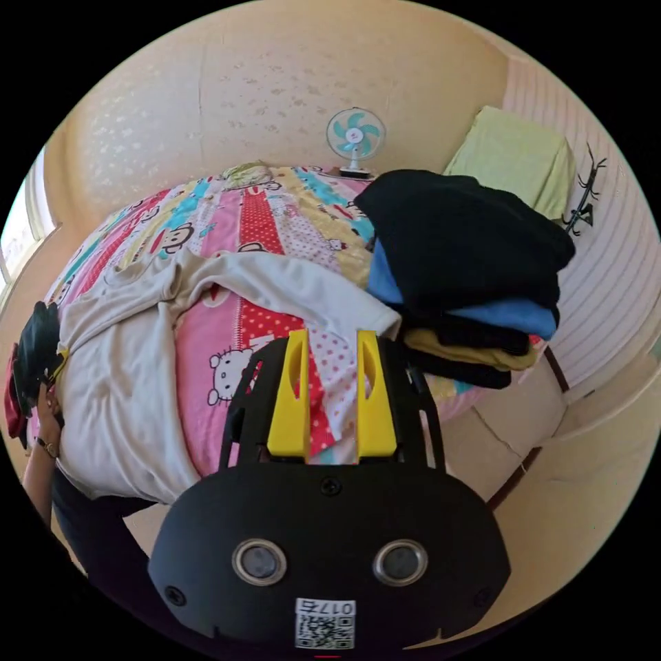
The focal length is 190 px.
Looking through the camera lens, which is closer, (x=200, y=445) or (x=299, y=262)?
(x=200, y=445)

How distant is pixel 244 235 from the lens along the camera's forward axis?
0.469m

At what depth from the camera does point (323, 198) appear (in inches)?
27.55

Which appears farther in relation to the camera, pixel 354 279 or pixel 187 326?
pixel 354 279

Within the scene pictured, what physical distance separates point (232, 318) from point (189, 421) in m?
0.180

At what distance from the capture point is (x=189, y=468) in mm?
169

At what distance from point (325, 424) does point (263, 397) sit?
18.0cm

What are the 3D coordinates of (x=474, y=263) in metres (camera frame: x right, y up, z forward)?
(0.147, 0.075, 0.157)

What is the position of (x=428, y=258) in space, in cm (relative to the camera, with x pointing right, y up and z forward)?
(10.3, 8.1, 17.8)

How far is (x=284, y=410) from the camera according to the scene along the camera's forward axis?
0.072 m

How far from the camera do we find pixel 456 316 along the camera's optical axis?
0.198 m

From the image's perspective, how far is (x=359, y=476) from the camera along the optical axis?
1.83 inches

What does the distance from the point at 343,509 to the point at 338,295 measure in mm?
248

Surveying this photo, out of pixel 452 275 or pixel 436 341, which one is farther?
pixel 436 341

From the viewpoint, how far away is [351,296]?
251 mm

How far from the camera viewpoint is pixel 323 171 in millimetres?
1034

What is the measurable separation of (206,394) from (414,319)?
11.52 inches

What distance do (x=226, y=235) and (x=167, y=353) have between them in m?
0.397

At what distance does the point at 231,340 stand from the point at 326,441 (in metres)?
0.206

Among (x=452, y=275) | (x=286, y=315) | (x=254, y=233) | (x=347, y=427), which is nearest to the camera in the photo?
(x=452, y=275)

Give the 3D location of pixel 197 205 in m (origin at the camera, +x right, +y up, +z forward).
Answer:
(-0.608, 0.598, 0.638)

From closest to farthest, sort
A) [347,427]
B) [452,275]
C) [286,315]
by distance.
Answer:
[452,275] < [347,427] < [286,315]

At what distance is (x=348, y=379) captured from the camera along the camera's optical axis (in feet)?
0.870
